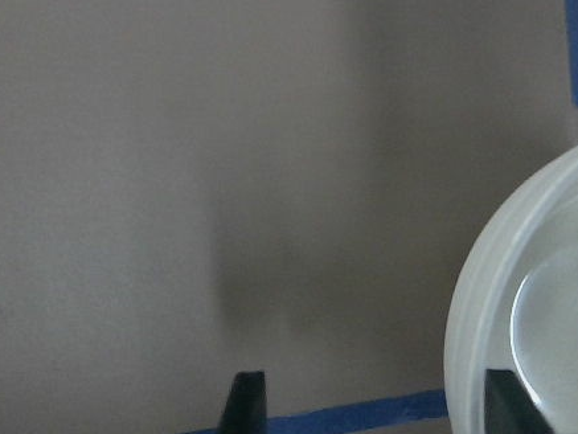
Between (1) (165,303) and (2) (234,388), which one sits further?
(1) (165,303)

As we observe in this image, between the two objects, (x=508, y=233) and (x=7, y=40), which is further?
(x=7, y=40)

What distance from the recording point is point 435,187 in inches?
8.31

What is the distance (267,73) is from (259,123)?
1.7cm

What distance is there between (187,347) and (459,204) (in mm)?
105

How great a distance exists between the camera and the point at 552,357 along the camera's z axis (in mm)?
220

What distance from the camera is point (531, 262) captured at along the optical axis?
0.709 ft

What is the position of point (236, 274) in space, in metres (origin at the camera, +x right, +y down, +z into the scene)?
(-0.017, 0.019, 0.207)

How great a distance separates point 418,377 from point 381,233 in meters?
0.05

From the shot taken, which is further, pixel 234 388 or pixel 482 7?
pixel 482 7

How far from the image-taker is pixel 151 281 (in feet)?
0.67

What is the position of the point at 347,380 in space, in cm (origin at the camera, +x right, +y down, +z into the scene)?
(2.0, 5.6, 21.4)

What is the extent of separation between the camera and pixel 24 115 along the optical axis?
19.6cm

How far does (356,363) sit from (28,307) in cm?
10.8

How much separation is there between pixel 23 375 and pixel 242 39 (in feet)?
0.42

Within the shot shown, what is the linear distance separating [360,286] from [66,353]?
0.10 metres

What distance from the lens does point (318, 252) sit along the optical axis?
209mm

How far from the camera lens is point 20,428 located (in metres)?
0.20

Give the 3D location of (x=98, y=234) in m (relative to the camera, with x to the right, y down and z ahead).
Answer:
(-0.061, 0.006, 0.201)

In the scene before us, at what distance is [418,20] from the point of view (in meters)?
0.20

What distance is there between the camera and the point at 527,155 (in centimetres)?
21.3
